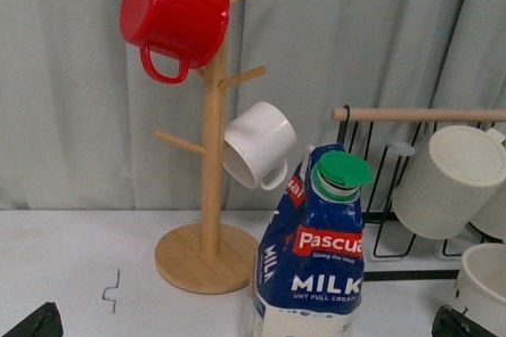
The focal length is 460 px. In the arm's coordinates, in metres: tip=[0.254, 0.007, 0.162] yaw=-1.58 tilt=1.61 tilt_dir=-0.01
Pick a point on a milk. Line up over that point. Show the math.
Milk: at (305, 276)
Spot straight below the gripper: below the picture
Offset right in the picture ≈ 0.067 m
Offset up in the picture ≈ 0.162 m
Picture right, in the arm's axes = (cos(yaw), sin(yaw)) = (cos(-1.58), sin(-1.58)) = (-0.009, -1.000)
Picture up, in the arm's axes = (-sin(yaw), cos(yaw)) = (1.000, -0.009)
Move = offset right · picture right + offset up · picture up = 0.067 · (-0.009, -1.000) + 0.162 · (1.000, -0.009) = (0.161, -0.068) m
Target = tip + move = (0.254, 0.007) + (0.161, -0.068) = (0.415, -0.061) m
Length of the move = √(0.161² + (-0.068)²) = 0.175 m
Lined up to begin with (within 0.02 m)? 0.175 ≥ 0.02, so no
